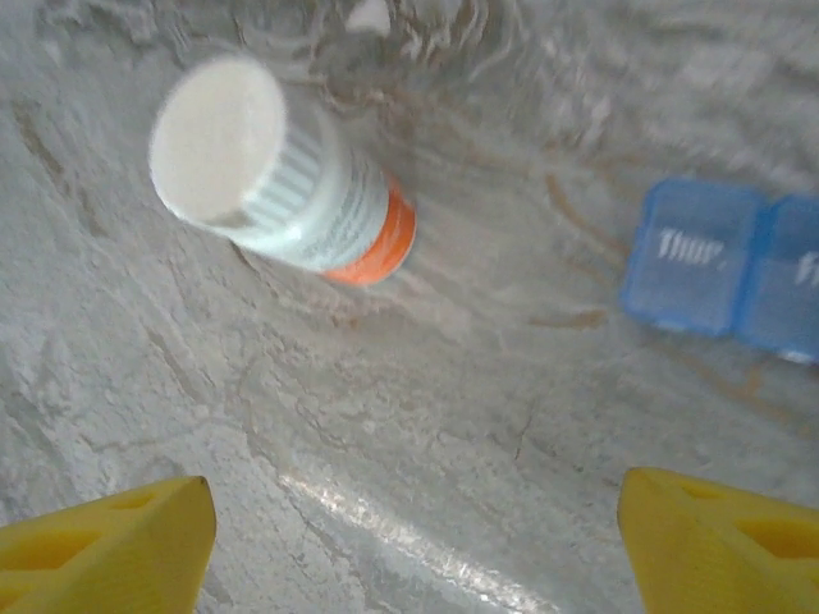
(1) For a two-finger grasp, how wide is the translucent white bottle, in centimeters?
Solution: 4.0 cm.
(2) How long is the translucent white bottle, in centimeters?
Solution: 8.7 cm.
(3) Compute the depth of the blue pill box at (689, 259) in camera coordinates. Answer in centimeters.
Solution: 13.2 cm.
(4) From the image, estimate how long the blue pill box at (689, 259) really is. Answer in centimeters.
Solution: 4.0 cm.
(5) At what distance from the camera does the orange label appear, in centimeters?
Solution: 17.0 cm.
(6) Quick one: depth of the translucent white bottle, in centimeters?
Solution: 11.2 cm.
